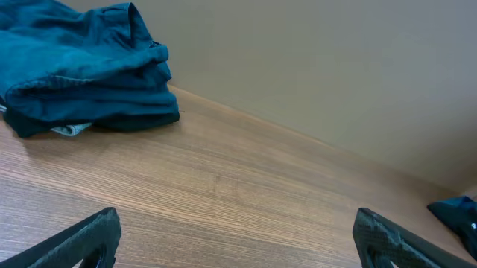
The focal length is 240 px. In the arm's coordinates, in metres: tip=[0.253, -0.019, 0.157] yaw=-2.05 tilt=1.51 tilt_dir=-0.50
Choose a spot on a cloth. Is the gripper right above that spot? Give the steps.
Cloth: pixel (85, 71)
Going straight down, the gripper lands: below the image
Error right in the image ~ -0.166 m
Error up in the image ~ 0.216 m
Image right, in the arm's axes = (cos(yaw), sin(yaw)) = (cos(-2.05), sin(-2.05)) = (-0.461, -0.887)
Image up, in the arm's axes = (-sin(yaw), cos(yaw)) = (0.887, -0.461)
Move = error right * image right + error up * image up = -0.166 * (-0.461, -0.887) + 0.216 * (0.887, -0.461) = (0.268, 0.048) m
Goal = tip + move = (0.253, -0.019) + (0.268, 0.048) = (0.521, 0.029) m
Length of the move = sqrt(0.268**2 + 0.048**2) = 0.272 m
Lined up (within 0.02 m)? 0.272 >= 0.02, so no
